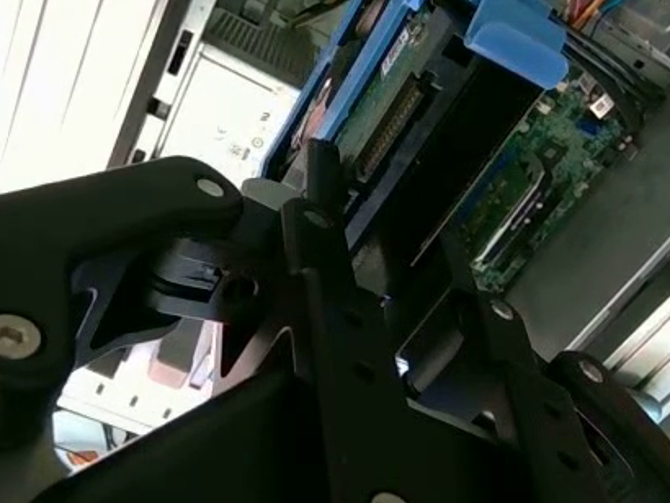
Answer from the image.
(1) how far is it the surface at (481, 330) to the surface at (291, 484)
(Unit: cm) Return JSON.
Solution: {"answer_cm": 5.4}
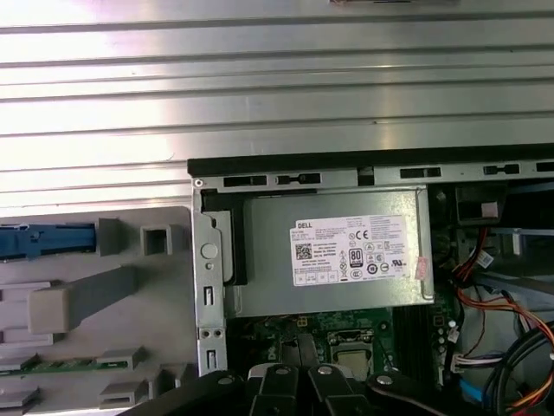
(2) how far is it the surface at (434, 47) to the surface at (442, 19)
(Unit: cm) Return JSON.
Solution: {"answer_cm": 3.4}
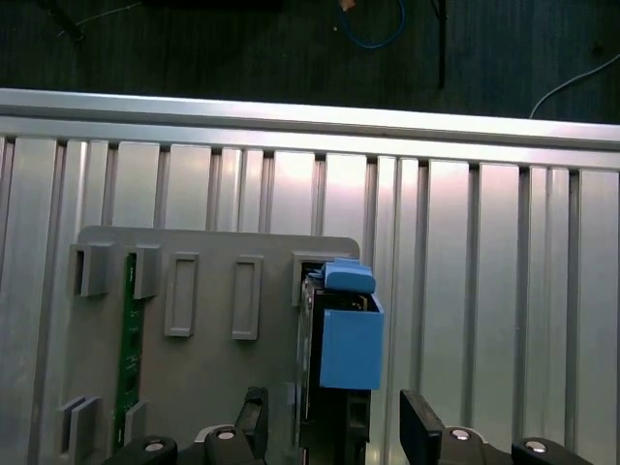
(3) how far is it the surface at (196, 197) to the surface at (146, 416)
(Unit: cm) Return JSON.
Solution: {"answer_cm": 16.1}
